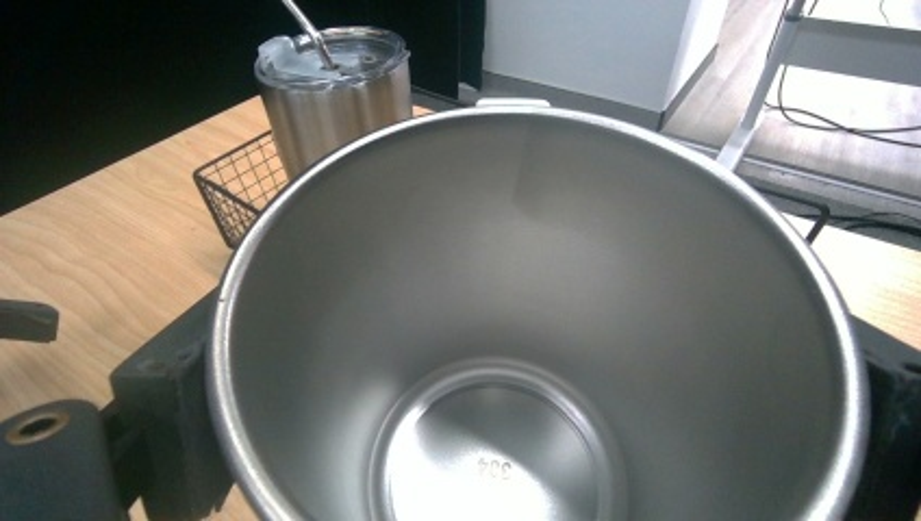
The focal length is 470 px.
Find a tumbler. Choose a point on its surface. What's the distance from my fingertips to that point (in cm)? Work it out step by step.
Where the fingertips would meet: pixel (496, 296), depth: about 11.2 cm
Tumbler: pixel (331, 92), depth: about 24.7 cm
Ahead = object depth - fingertip depth = 24.7 - 11.2 = 13.5 cm
Right of the fingertips: about -7.6 cm
Down from the fingertips: about -9.7 cm
Straight-line distance = sqrt(ahead^2 + right^2 + down^2) = sqrt(13.5^2 + (-7.6)^2 + (-9.7)^2) = 18.3 cm
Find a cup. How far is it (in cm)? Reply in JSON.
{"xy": [533, 326], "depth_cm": 11.4}
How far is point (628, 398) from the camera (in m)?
0.10
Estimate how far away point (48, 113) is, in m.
0.75
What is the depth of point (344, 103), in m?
0.25
